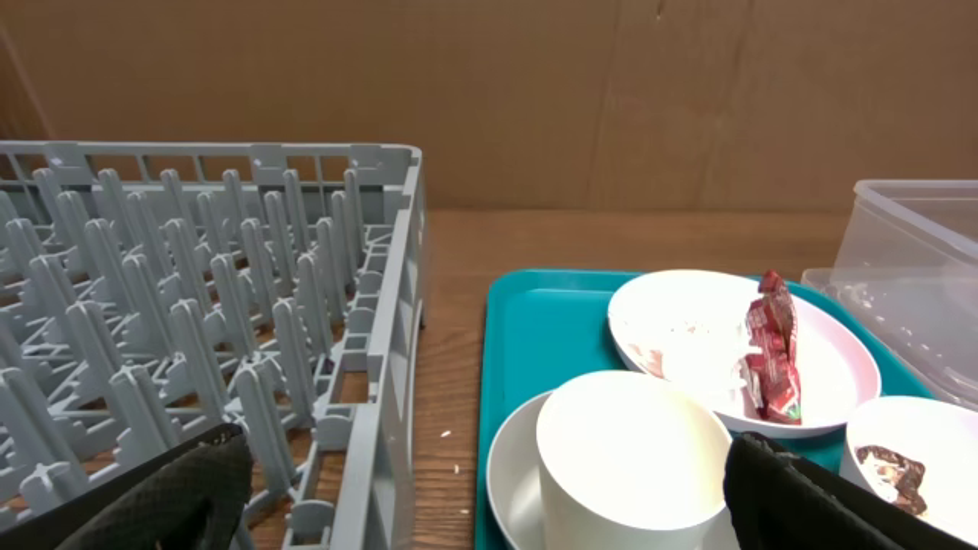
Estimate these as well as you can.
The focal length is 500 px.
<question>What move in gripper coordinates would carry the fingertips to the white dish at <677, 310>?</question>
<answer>The gripper should go 6.3 inches to the right, 5.4 inches down and 11.6 inches forward.</answer>
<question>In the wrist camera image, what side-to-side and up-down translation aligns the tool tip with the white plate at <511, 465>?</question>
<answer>0.5 inches to the right and 5.0 inches down.</answer>
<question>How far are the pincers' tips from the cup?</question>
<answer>Estimated at 4.7 inches.</answer>
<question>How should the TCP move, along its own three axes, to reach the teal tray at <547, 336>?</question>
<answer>The TCP reaches the teal tray at <547, 336> after a tool-frame translation of 1.8 inches to the right, 5.7 inches down and 10.4 inches forward.</answer>
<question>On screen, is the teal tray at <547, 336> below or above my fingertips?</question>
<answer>In the image, the teal tray at <547, 336> is above the fingertips.</answer>
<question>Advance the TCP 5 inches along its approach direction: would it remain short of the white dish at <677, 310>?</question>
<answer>yes</answer>
